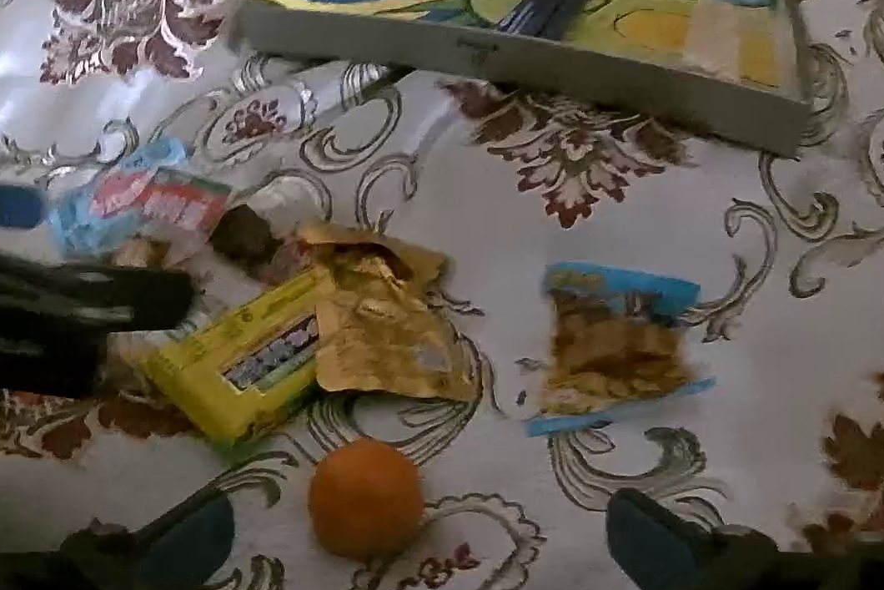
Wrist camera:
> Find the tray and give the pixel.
(523, 55)
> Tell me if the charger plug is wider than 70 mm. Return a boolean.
I can't spot any charger plug.
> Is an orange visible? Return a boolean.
true
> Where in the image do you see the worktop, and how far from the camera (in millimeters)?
(831, 289), 232 mm
